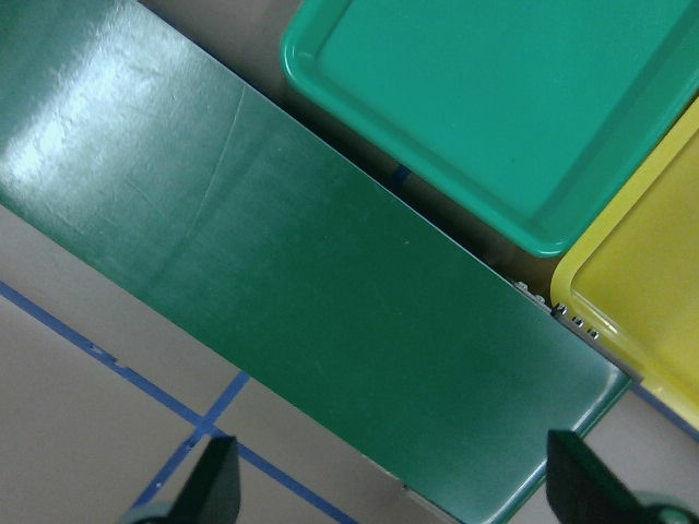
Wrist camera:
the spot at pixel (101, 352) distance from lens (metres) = 0.40
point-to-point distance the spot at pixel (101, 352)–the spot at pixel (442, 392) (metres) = 0.27
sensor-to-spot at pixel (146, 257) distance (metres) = 0.32
